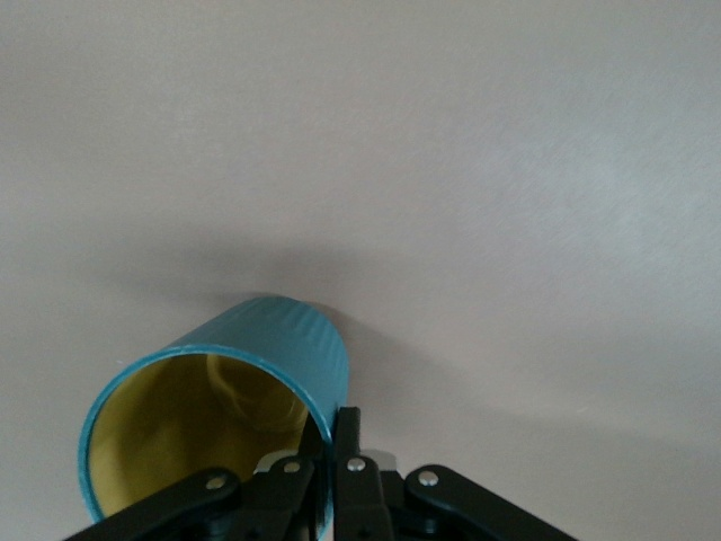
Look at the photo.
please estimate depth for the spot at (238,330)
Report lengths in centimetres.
Somewhere near 15.8cm.
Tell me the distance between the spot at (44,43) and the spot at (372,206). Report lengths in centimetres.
It's about 19.2cm.
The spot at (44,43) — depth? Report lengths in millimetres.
Around 226mm.
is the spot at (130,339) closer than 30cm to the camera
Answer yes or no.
Yes.
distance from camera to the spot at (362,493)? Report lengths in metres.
I'd say 0.103m.
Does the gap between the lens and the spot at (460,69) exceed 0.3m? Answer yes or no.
No.
